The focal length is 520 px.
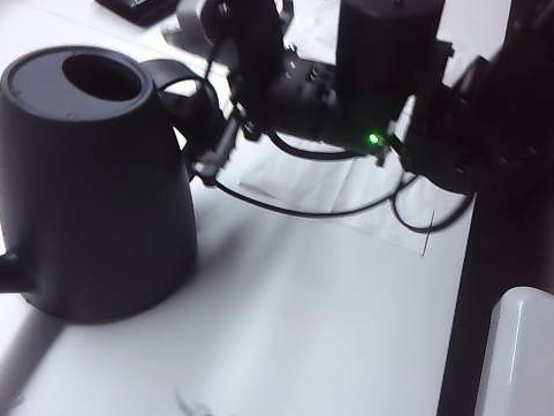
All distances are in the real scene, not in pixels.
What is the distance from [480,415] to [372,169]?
252 mm

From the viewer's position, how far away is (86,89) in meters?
0.338

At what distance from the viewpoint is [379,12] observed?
30.3cm

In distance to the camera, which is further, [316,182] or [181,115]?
[316,182]

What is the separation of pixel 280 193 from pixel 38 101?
0.254m

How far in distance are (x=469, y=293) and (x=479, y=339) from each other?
0.043 metres

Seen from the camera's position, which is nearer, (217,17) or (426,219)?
(217,17)

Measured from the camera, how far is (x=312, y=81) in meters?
0.372

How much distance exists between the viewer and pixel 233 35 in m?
0.335

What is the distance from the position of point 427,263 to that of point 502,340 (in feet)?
0.289

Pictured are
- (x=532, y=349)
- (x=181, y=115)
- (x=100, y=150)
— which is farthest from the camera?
(x=532, y=349)

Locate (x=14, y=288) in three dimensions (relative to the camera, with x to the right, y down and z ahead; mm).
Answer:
(-175, 54, 345)

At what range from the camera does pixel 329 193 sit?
20.22 inches

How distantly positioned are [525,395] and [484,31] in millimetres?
535

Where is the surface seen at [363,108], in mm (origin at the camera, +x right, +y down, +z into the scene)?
(58, -66, 354)

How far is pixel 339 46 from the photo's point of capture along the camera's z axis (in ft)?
1.108

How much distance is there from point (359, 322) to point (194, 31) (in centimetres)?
25.6

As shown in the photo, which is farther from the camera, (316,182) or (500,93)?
(316,182)

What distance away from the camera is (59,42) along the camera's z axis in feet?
1.955

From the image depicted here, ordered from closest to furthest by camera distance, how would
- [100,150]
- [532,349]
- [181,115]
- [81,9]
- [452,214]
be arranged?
[100,150] → [181,115] → [532,349] → [452,214] → [81,9]

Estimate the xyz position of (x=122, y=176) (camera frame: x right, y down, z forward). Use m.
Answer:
(-0.094, -0.019, 0.319)

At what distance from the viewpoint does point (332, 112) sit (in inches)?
14.53

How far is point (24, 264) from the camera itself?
13.71 inches
